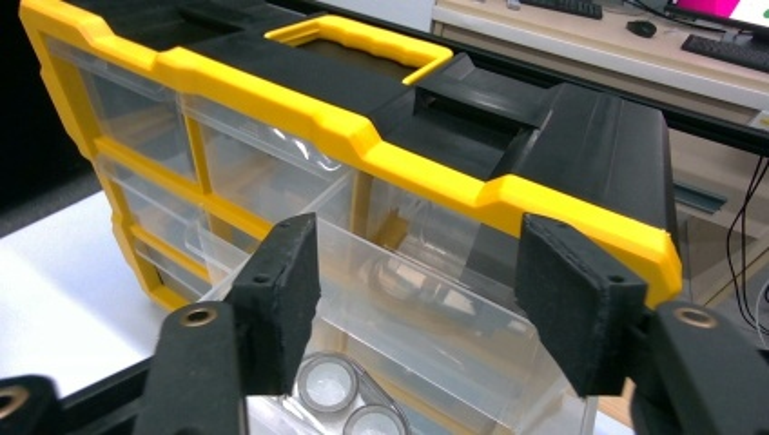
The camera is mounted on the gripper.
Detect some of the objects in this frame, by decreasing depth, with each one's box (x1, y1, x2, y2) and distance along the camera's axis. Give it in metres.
- black computer mouse: [626, 20, 657, 38], 1.188 m
- black keyboard: [682, 34, 769, 72], 1.115 m
- clear plastic drawer: [134, 241, 210, 301], 0.361 m
- clear plastic drawer: [100, 158, 203, 263], 0.327 m
- clear plastic drawer: [49, 40, 196, 179], 0.269 m
- yellow black storage organizer: [20, 0, 680, 433], 0.236 m
- clear plastic drawer: [185, 96, 348, 223], 0.232 m
- clear plastic drawer: [203, 219, 595, 433], 0.179 m
- metal ring: [180, 306, 218, 326], 0.086 m
- metal ring: [675, 306, 718, 328], 0.082 m

